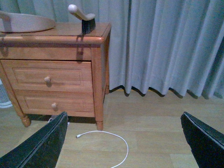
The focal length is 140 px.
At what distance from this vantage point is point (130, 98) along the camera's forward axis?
3.334ft

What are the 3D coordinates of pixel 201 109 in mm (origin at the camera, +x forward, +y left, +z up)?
(926, -602, -158)

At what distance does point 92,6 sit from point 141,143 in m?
0.792

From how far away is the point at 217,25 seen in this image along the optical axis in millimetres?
761

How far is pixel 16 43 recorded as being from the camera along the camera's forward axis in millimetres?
513

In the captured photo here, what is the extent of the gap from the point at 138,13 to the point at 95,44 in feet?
1.314

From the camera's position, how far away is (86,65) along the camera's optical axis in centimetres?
54.4

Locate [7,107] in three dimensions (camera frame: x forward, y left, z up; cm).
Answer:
(91.7, 69.5, -14.3)

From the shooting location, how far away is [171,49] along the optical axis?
2.782ft

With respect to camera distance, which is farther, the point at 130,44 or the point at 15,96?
the point at 130,44

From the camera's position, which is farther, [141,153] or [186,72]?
[186,72]

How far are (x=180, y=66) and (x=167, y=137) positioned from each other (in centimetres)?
51.0

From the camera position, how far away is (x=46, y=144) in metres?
0.074

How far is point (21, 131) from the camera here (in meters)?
0.750

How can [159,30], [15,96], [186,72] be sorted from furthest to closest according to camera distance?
[186,72] → [159,30] → [15,96]

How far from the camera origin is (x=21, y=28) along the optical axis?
0.534 meters

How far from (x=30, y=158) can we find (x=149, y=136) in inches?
29.70
